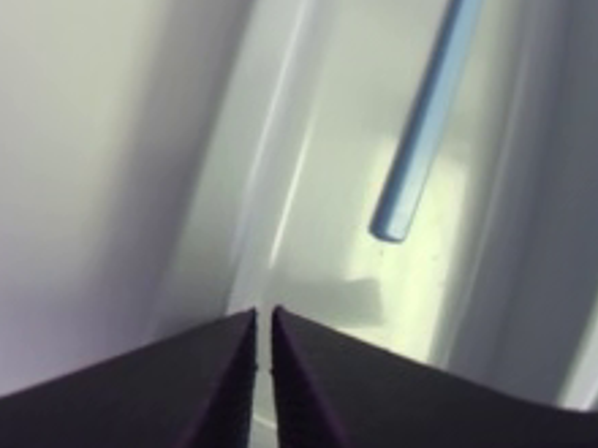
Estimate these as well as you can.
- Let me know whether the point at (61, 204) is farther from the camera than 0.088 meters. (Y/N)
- Y
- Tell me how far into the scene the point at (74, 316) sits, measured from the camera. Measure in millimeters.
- Roughly 137 millimeters.
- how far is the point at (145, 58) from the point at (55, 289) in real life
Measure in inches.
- My estimate is 2.3 inches.
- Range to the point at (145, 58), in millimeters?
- Close to 136 millimeters.
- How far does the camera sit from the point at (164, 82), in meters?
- I'd estimate 0.137 meters.
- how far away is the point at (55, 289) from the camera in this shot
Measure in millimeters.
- 135 millimeters from the camera.
